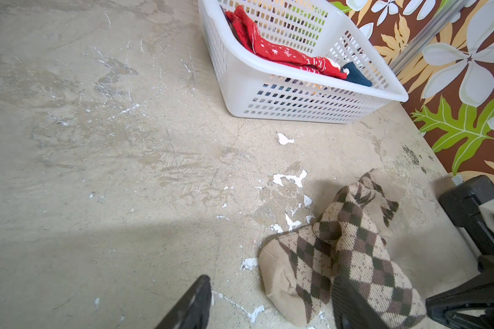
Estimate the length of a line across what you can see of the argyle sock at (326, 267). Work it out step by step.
Physical size ≈ 13.2 cm
Endpoints: (263, 283), (387, 253)
Size in the image = √((387 - 263)² + (283 - 253)²) = 128 px
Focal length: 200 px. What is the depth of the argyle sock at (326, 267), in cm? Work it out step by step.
Depth = focal length · physical size / size in the image = 200 · 13.2 / 128 = 20.6 cm
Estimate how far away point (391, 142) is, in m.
0.490
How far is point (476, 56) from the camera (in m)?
0.571
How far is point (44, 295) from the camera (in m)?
0.128
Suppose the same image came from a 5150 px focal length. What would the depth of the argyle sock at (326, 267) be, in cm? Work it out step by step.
Depth = focal length · physical size / size in the image = 5150 · 13.2 / 128 = 531.1 cm
